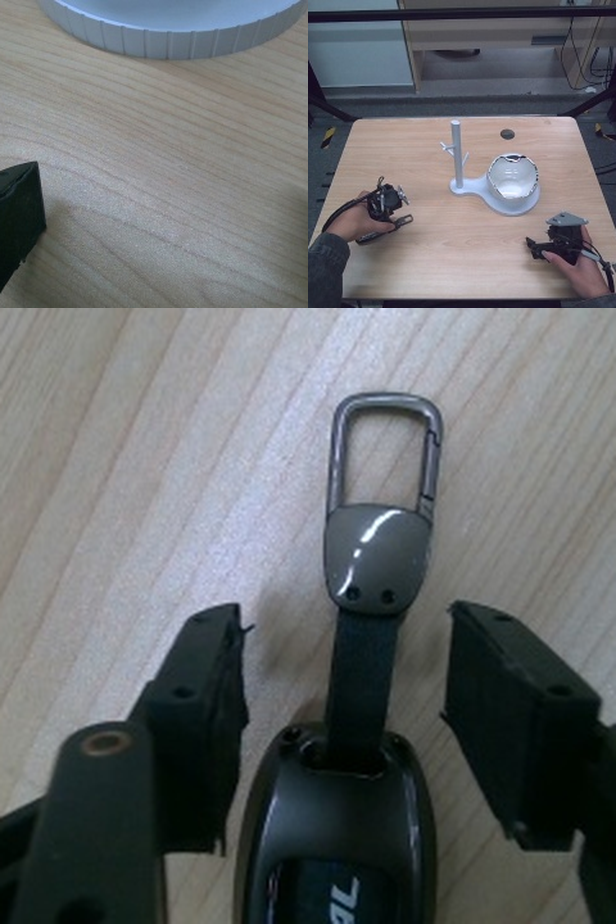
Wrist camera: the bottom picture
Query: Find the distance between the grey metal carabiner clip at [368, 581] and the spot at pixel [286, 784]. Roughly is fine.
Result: Roughly 4 centimeters.
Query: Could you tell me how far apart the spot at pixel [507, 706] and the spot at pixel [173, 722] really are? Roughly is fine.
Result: That's roughly 4 centimeters.
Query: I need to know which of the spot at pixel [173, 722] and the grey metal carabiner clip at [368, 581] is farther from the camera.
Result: the grey metal carabiner clip at [368, 581]
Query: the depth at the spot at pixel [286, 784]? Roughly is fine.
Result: 9 centimeters or so.
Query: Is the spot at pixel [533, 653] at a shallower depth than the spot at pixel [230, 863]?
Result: yes
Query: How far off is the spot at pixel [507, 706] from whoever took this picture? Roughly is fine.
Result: Maybe 8 centimeters.
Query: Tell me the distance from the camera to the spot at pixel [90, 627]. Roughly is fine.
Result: Around 12 centimeters.
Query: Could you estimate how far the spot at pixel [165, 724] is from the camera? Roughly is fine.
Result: That's 7 centimeters.
